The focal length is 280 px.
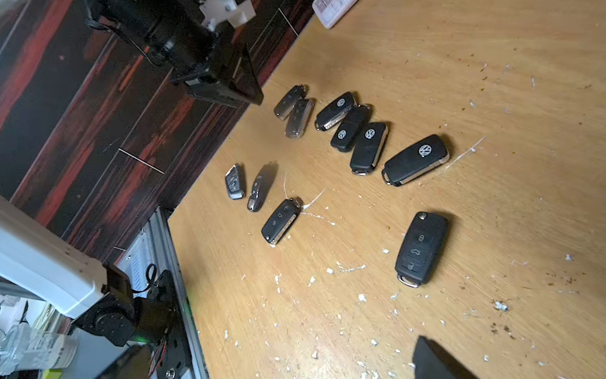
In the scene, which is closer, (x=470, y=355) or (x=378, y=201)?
(x=470, y=355)

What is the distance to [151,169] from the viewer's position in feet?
2.099

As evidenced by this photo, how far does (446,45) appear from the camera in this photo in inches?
15.04

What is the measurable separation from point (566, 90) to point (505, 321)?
0.202m

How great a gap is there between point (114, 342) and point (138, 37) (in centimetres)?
40.0

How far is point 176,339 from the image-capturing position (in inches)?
16.90

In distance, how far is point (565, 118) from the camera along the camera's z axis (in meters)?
0.272

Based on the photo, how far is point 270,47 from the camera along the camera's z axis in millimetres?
655

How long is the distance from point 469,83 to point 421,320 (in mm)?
248

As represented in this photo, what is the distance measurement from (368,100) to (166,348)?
0.482 metres

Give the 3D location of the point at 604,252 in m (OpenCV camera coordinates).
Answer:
(0.213, 0.042, 0.221)

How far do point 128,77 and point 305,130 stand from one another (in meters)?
0.381

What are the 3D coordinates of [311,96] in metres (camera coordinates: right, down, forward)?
(0.013, -0.153, 0.505)

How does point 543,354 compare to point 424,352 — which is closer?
point 424,352

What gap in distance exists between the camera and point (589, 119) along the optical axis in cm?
26.2

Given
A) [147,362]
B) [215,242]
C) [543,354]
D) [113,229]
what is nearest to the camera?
[147,362]

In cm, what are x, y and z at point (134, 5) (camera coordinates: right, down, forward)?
(-15.6, -15.8, 24.8)

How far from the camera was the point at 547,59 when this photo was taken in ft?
0.994

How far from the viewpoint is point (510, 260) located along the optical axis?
248mm

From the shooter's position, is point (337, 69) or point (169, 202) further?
point (169, 202)

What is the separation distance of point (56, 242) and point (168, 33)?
0.919 ft

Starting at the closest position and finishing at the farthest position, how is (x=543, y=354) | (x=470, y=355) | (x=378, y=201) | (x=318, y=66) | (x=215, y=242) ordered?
(x=543, y=354)
(x=470, y=355)
(x=378, y=201)
(x=215, y=242)
(x=318, y=66)

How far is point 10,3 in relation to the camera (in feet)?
0.699
